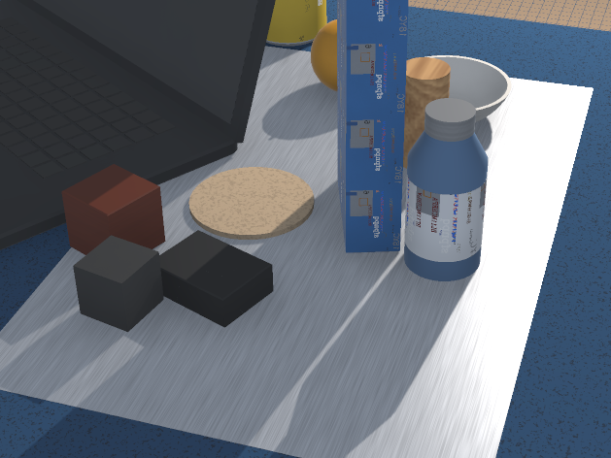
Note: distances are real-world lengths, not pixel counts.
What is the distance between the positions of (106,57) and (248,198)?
9.56 inches

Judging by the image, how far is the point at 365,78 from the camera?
69.7 cm

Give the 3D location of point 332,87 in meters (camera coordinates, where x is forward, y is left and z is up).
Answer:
(0.935, -0.022, 0.112)

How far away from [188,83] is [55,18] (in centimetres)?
20.3

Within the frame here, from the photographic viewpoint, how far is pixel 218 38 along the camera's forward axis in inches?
34.32

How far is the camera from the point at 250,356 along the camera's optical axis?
68.6cm

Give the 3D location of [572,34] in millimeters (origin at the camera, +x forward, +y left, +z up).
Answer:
(1036, -234, 171)

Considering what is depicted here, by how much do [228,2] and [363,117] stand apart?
7.83 inches

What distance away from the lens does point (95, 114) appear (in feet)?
2.964

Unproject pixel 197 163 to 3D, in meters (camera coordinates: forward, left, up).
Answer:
(0.854, 0.078, 0.047)

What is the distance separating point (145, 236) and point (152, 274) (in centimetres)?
5.9

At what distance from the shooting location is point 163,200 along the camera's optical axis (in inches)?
32.46

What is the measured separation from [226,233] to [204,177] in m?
0.080

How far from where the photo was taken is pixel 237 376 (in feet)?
2.202

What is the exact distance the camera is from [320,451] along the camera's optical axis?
62.2cm

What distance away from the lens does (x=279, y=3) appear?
99.9 cm

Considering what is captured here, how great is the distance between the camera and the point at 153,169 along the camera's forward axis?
0.836m

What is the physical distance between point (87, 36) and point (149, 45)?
0.091 meters
